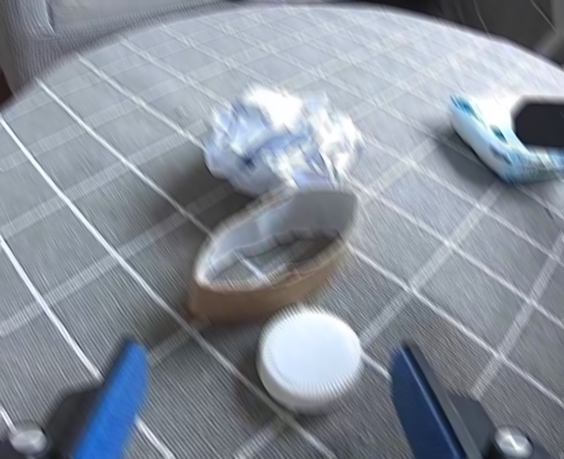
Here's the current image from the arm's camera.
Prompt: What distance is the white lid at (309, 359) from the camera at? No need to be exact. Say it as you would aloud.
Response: One hundred thirty-two millimetres.

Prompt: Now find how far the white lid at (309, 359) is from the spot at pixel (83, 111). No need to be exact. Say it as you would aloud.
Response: One hundred seventy-two millimetres.

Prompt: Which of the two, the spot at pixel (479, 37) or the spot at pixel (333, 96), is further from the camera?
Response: The spot at pixel (479, 37).

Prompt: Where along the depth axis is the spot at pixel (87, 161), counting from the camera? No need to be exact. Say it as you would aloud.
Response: One hundred ninety-four millimetres.

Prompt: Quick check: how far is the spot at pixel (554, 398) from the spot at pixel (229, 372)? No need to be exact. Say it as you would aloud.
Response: One hundred thirteen millimetres.

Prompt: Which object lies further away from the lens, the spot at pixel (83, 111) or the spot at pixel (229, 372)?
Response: The spot at pixel (83, 111).

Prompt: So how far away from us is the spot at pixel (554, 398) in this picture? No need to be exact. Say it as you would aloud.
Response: One hundred thirty-six millimetres.

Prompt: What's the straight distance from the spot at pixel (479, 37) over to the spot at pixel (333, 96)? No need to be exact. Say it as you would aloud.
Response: One hundred ninety-three millimetres.

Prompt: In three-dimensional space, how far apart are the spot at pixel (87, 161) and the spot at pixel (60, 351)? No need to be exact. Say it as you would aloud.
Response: Ninety-four millimetres.

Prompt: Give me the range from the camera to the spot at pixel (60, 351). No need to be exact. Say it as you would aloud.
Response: One hundred thirty-three millimetres.

